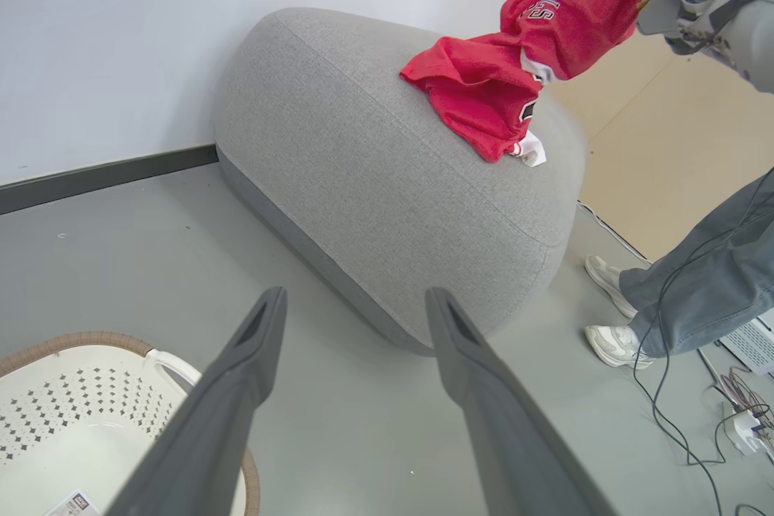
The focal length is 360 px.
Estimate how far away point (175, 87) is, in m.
0.519
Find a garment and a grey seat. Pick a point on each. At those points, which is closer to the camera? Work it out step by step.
Garment: pixel (751, 273), depth ≈ 72.2 cm
Grey seat: pixel (410, 217), depth ≈ 43.6 cm
Compare the depths: 43.6 < 72.2
Closer: grey seat
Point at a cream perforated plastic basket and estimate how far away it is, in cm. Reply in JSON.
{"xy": [34, 432], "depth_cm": 30.4}
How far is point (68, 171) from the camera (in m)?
0.490
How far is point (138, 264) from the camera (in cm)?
50.1
